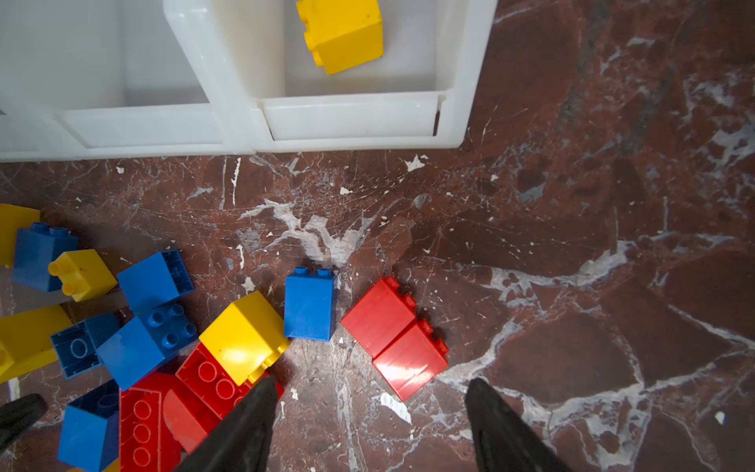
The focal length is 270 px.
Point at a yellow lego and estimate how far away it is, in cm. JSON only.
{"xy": [344, 23], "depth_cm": 14.2}
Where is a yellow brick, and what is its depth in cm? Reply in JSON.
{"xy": [80, 268], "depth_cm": 19.0}
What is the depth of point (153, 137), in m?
0.156
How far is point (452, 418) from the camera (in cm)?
18.5
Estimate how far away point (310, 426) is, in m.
0.196
